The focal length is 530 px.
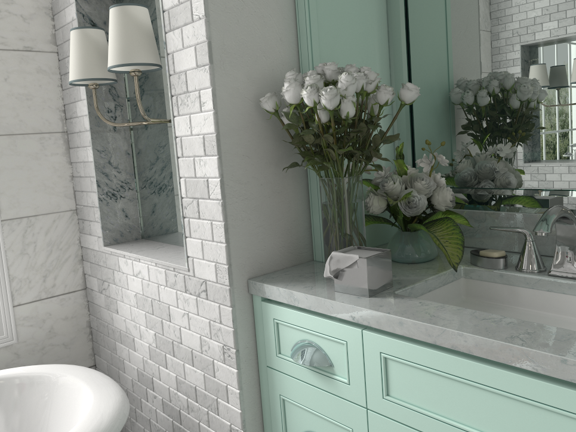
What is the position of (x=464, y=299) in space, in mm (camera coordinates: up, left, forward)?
(-260, -548, 1658)

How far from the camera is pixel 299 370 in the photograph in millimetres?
1554

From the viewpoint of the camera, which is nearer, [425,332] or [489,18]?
[425,332]

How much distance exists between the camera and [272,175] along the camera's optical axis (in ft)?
5.62

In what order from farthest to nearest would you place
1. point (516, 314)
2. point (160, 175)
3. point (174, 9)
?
1. point (160, 175)
2. point (174, 9)
3. point (516, 314)

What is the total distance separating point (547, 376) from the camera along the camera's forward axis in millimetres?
1044

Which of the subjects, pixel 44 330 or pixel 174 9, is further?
pixel 44 330

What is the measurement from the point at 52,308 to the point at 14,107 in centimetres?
93

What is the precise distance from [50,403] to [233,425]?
2.48ft

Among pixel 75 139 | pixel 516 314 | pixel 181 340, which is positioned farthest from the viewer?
pixel 75 139

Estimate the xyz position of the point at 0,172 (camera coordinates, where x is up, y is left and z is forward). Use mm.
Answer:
(187, 1241, 2266)

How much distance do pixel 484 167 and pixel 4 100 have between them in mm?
1975

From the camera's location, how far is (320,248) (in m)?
1.82

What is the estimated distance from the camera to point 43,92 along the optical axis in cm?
236

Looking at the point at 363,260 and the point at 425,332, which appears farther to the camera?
the point at 363,260

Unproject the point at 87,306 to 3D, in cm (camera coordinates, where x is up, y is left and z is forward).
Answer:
(-44, 97, 256)

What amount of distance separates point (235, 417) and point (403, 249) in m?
0.76

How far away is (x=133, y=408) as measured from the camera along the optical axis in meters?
2.33

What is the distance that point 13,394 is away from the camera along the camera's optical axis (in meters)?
2.02

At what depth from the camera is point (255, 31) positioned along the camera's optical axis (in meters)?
1.63

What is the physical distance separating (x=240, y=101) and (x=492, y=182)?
88 centimetres

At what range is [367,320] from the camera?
4.32 ft

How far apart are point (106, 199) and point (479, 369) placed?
1724 millimetres
